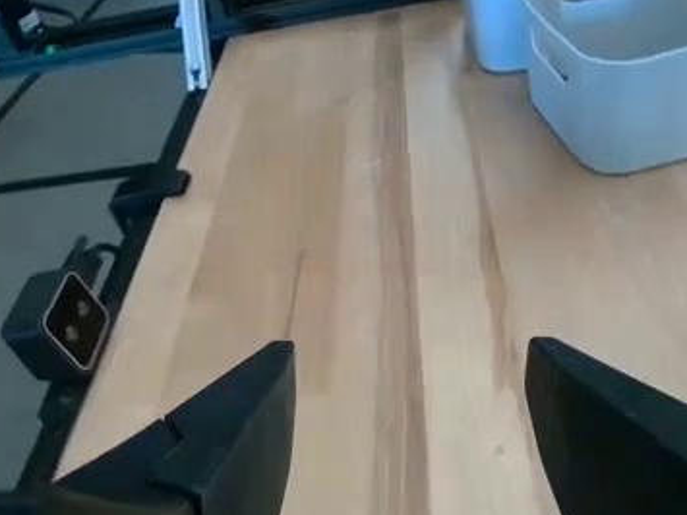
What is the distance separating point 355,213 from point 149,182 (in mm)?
168

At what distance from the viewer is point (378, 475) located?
27.6 centimetres

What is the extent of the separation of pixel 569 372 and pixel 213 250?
34.4cm

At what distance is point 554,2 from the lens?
0.437 metres

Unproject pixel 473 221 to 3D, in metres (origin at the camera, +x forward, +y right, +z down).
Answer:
(0.383, 0.079, -0.022)

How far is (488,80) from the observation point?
0.499m

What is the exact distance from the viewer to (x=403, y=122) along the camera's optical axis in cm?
47.8

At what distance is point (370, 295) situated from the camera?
355mm

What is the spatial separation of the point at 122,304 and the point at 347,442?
17.9cm

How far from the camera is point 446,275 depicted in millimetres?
355

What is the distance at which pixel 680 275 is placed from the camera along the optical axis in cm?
32.1

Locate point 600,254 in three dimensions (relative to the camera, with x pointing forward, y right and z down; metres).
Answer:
(0.343, 0.142, -0.002)

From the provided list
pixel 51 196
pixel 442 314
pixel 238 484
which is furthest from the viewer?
pixel 51 196

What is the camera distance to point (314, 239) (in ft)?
1.312

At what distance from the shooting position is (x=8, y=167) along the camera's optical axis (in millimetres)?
2313

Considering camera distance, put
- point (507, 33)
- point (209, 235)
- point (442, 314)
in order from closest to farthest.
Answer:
1. point (442, 314)
2. point (209, 235)
3. point (507, 33)

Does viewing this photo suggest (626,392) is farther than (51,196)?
No

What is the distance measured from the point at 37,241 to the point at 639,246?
1.932 metres

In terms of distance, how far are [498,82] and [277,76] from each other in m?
0.203

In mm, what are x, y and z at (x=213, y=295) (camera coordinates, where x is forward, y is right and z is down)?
(380, -78, 23)

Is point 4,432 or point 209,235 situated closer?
point 209,235

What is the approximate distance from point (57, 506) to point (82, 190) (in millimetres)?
2243

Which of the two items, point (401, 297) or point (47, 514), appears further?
point (401, 297)
